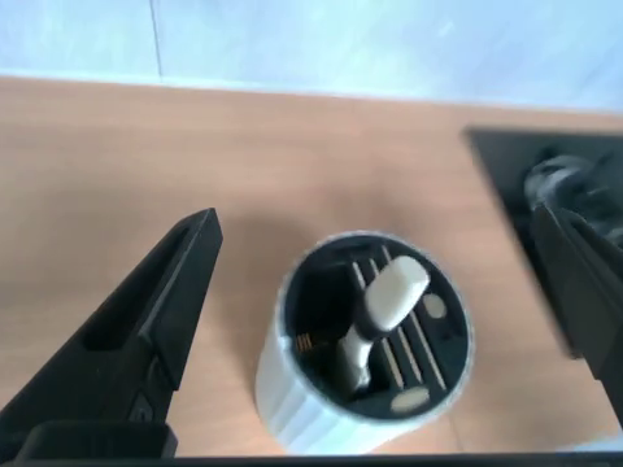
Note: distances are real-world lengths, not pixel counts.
I'm wondering how far the point at (269,192) is from the point at (358,43). Tell me briefly.
Looks like 25 cm.

Can you see whether the point at (358,43) or the point at (33,226) is farther from the camera? Tell me briefly.
It would be the point at (358,43).

how far the point at (257,130) from the point at (33,226)
Tell me briefly.
Approximately 30 cm.

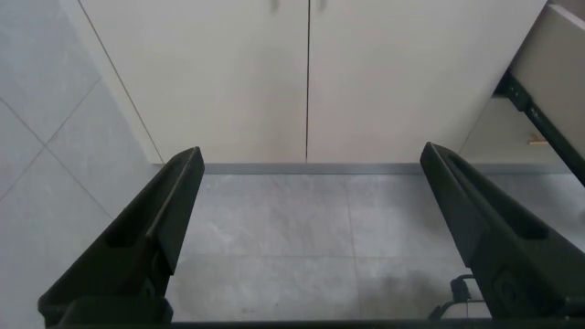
I'm wondering how far the point at (156,97) is from the point at (441,287). Tell me briefly.
Looks like 87 cm.

Can you see whether the point at (224,179) or the point at (525,66) is farther from the camera? Tell me briefly.
It would be the point at (224,179).

how far the point at (224,179) from the point at (525,66)
Tell me briefly.
Approximately 86 cm.

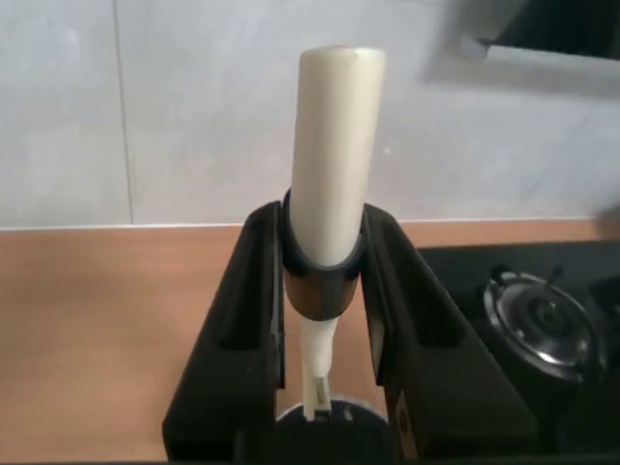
I'm wondering how far the point at (1,297) is from the point at (557,135). Tell me briefly.
Looks like 88 cm.

Can you see whether the point at (206,215) or the point at (53,420) is farther from the camera? Tell me briefly.
It would be the point at (206,215).

how far the point at (206,215) from the point at (194,206)
Tell me briefly.
Approximately 3 cm.

